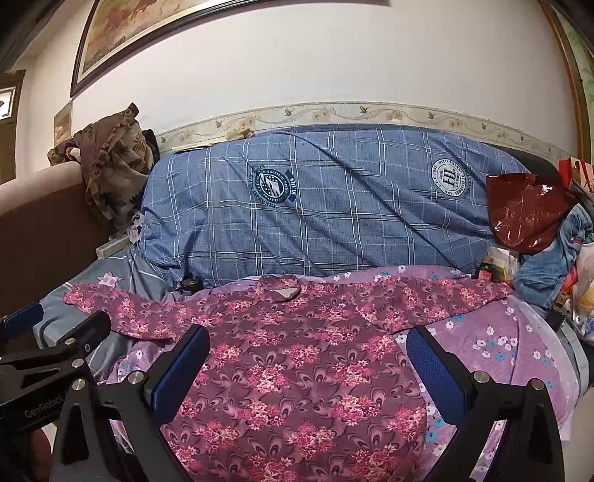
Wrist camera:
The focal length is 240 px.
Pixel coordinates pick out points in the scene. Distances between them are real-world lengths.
need distance the spot at (245, 223) to the spot at (314, 298)
Roughly is fine. -> 29 cm
What's the distance to the spot at (245, 223) from the camera position? Roughly is fine. -> 67 cm
Figure out whether the spot at (398, 232) or the spot at (337, 87) is nearer the camera. -> the spot at (398, 232)
Seen from the camera, which is farther off, the spot at (232, 341) or the spot at (358, 147)? -> the spot at (358, 147)
Is the spot at (488, 265) at less than 30 cm from the camera? True or false? -> false
Looking at this photo, what's the depth of the spot at (314, 298)? Roughly is fine. -> 57 cm
Compute the norm of the vector from the spot at (337, 87) to the spot at (232, 341). Roughly is fine. -> 94 cm
